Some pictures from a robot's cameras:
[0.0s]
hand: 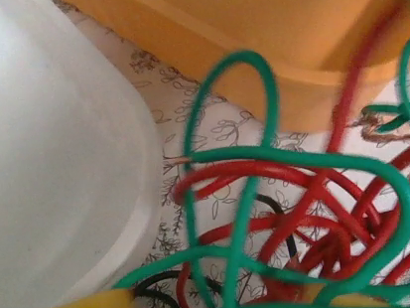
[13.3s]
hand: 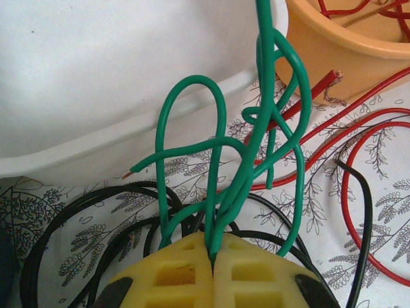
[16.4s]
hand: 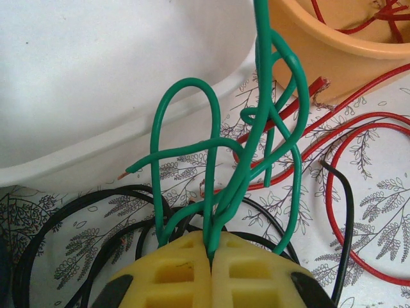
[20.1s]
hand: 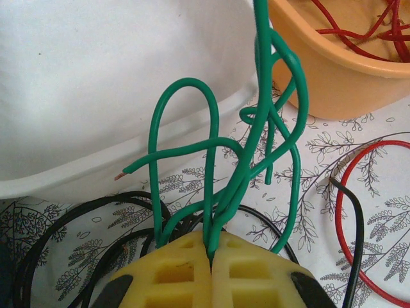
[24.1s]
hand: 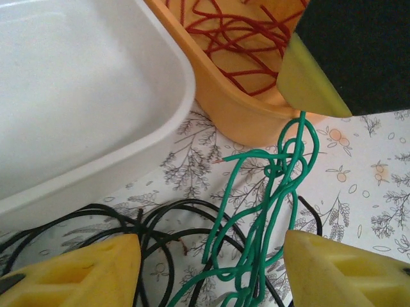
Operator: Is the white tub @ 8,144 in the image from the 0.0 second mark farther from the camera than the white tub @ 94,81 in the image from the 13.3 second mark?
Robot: yes
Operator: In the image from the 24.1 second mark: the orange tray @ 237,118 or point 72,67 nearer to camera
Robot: the orange tray @ 237,118
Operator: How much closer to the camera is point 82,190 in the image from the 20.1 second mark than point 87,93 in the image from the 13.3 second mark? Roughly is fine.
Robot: 49mm
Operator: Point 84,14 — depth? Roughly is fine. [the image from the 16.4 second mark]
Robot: approx. 200mm
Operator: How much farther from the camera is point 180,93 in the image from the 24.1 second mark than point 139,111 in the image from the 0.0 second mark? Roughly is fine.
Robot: 20mm
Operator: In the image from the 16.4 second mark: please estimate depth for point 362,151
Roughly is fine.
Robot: approx. 163mm
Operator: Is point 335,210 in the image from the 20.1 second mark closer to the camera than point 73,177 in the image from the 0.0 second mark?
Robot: yes
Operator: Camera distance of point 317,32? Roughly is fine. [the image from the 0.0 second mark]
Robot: approx. 218mm
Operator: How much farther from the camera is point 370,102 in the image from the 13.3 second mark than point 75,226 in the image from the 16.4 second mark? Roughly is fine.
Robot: 33mm
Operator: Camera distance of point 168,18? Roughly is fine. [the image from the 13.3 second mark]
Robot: approx. 195mm
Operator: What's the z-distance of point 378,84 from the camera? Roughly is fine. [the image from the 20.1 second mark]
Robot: approx. 120mm
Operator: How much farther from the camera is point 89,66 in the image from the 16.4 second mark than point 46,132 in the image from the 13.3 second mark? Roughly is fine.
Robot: 25mm
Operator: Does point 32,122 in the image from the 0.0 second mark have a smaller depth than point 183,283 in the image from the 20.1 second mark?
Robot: no
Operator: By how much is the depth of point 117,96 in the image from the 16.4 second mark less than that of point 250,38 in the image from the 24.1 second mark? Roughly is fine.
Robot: 96mm
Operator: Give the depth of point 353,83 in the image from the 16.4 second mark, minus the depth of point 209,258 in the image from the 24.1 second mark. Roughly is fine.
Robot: -22mm
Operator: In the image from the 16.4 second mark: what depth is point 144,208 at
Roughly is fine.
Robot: approx. 146mm
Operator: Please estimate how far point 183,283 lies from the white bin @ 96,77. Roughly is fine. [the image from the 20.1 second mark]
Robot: approx. 170mm
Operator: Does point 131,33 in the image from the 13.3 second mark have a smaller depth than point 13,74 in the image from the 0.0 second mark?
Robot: yes
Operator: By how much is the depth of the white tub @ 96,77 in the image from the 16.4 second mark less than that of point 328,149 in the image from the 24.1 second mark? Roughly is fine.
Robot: 40mm
